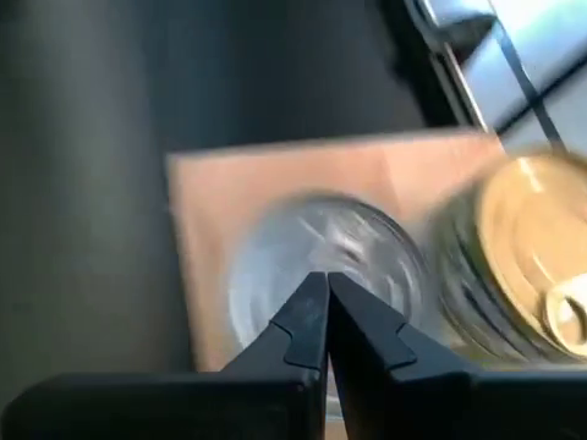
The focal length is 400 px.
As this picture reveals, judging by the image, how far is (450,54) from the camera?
31.3 cm

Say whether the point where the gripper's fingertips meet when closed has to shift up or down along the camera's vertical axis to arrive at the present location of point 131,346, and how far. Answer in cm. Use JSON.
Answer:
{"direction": "down", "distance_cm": 4.4}

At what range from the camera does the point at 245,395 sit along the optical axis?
0.034 metres

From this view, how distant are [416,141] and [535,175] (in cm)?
8.2

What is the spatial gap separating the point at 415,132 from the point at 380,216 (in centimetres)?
15.0

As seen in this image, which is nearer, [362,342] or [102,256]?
[362,342]

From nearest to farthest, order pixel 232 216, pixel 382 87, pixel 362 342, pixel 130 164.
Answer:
pixel 362 342
pixel 232 216
pixel 130 164
pixel 382 87

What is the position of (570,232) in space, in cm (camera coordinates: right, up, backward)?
(10.3, -0.5, -14.7)

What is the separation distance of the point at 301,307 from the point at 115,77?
0.235 meters

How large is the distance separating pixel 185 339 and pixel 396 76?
24.6cm

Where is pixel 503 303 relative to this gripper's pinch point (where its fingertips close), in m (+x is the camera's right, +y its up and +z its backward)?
(0.060, -0.009, -0.023)

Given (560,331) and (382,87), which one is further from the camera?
(382,87)

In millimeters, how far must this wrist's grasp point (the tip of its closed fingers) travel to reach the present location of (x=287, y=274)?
45

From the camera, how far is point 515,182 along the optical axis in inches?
5.99

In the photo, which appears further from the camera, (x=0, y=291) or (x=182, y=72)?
(x=182, y=72)

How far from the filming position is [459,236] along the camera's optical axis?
148 mm

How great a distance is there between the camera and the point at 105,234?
215 millimetres

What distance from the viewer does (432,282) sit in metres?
0.158

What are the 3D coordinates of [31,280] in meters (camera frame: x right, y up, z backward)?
(-0.132, -0.030, -0.198)

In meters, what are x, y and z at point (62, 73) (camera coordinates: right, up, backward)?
(-0.144, 0.091, -0.246)

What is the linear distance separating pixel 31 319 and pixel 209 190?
0.108m

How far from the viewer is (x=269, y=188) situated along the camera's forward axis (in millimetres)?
196

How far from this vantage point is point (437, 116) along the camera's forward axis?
30.3cm

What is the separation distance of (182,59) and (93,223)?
12.9 centimetres

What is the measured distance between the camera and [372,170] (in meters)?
0.214

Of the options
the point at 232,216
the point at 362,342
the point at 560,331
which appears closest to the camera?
the point at 362,342

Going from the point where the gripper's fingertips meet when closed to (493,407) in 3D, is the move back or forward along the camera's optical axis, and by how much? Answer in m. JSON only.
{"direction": "back", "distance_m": 0.074}
